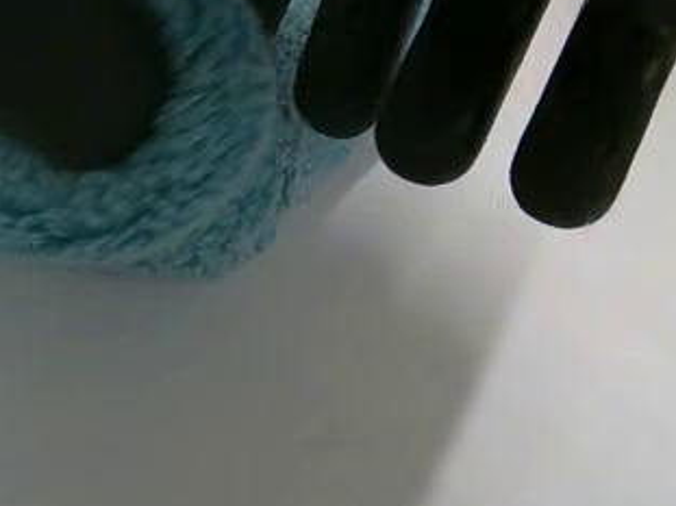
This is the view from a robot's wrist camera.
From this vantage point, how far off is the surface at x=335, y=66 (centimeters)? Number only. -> 13.7
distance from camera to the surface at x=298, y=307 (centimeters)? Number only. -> 16.2
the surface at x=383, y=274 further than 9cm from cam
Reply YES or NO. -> YES
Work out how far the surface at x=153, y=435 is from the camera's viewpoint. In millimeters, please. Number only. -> 127
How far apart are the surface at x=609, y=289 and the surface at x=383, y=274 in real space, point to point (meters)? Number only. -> 0.071
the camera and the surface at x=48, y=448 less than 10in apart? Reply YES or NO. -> YES
